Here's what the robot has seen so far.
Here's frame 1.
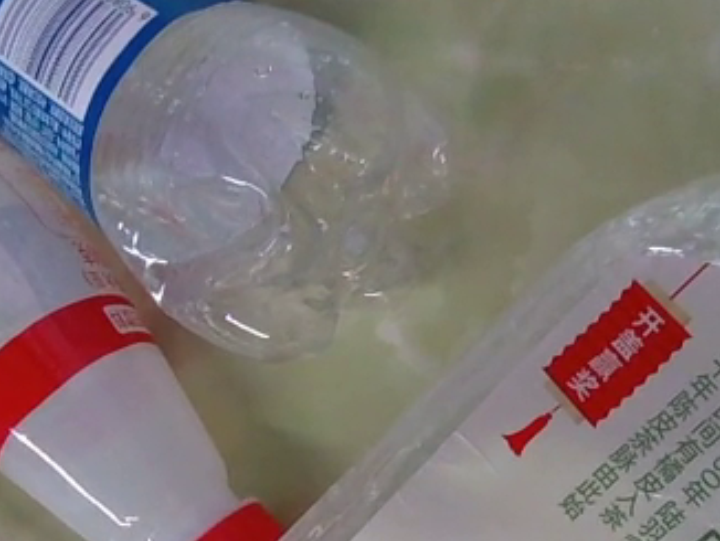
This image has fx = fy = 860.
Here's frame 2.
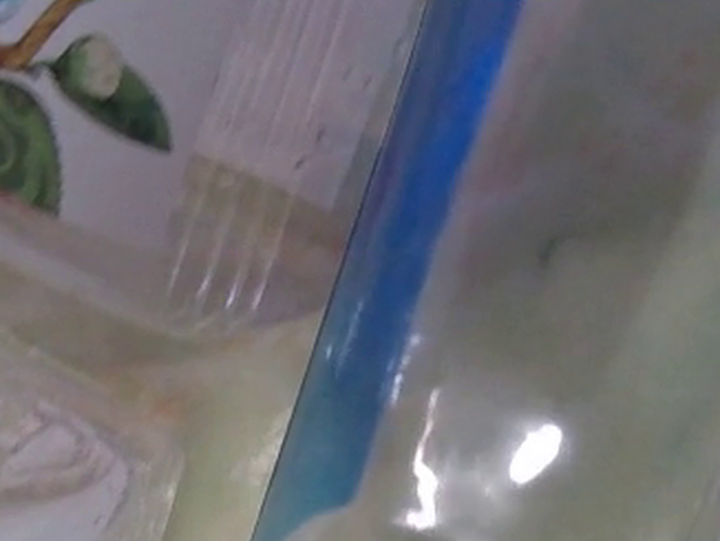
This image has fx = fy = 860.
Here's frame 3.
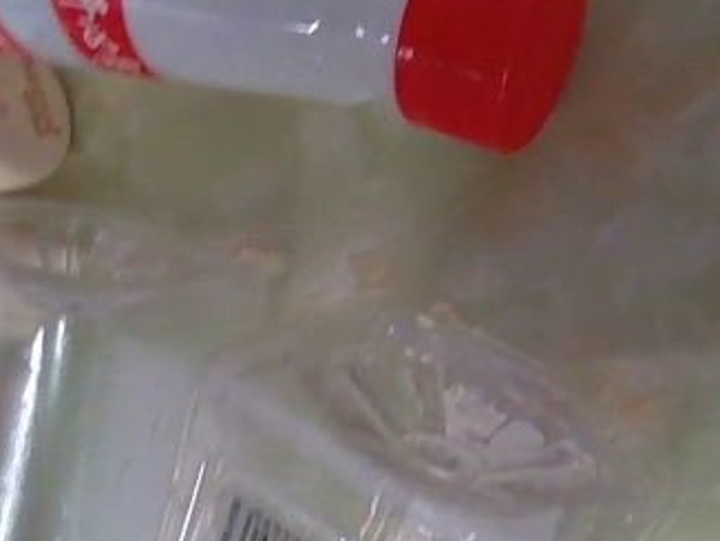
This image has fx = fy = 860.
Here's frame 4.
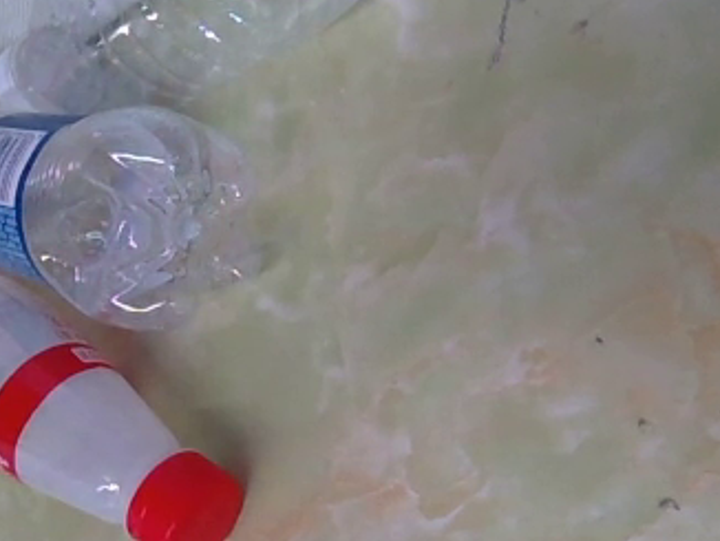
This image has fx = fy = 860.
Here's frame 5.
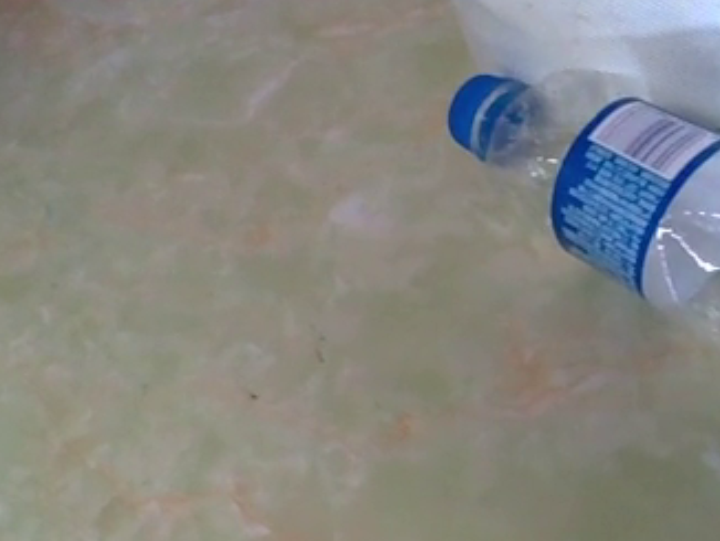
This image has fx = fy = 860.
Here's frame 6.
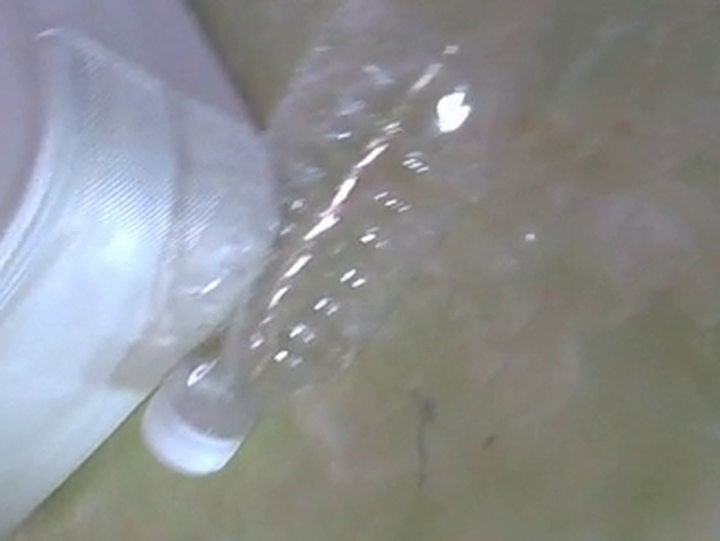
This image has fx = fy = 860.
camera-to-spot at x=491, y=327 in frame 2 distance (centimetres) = 13.4
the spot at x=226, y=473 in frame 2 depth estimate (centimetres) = 16.1
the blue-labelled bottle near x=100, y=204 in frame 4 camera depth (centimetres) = 24.2
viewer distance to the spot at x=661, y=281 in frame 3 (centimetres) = 13.1
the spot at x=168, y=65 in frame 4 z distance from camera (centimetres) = 29.2
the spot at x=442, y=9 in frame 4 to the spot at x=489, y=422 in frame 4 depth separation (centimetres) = 3.3
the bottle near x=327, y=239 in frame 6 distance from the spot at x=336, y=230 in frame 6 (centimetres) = 0.4
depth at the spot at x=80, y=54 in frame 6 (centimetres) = 26.4
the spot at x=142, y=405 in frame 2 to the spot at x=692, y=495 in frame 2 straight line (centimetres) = 10.0
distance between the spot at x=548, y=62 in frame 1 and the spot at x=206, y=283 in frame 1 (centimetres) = 8.5
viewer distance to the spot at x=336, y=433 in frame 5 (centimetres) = 31.5
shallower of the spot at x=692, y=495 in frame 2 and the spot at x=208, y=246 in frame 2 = spot at x=208, y=246 in frame 2
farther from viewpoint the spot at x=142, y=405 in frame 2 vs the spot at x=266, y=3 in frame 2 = spot at x=142, y=405 in frame 2
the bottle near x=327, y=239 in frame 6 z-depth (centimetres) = 29.7
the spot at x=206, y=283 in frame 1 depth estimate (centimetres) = 16.0
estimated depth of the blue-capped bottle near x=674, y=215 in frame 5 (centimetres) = 24.8
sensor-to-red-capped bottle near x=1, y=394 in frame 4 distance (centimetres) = 26.6
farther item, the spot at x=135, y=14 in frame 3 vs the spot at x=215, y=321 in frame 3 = spot at x=215, y=321 in frame 3
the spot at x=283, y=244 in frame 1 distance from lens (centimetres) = 15.6
